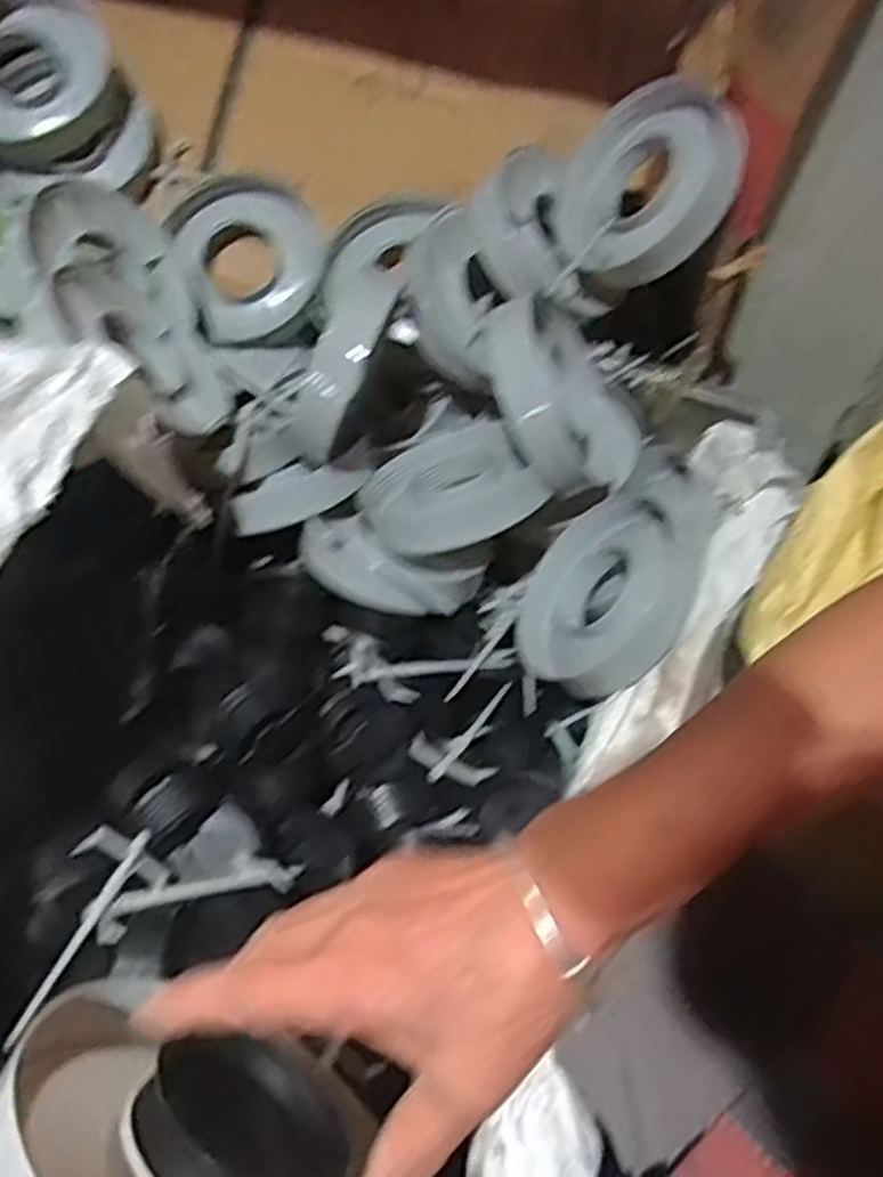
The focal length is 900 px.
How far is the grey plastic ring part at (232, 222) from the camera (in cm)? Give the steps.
Opposite edges: (246, 175), (246, 346)
Real span ≈ 16.2 cm
Span in the image = 346 − 175 = 171 px
Distance from the camera = focal length × real span ÷ span in the image = 900 × 16.2 ÷ 171 = 85.3 cm
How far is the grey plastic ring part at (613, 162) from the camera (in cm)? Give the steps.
Opposite edges: (724, 101), (585, 275)
Real span ≈ 18.7 cm
Span in the image = √((724 − 585)² + (275 − 101)²) = 223 px
Distance from the camera = focal length × real span ÷ span in the image = 900 × 18.7 ÷ 223 = 75.5 cm
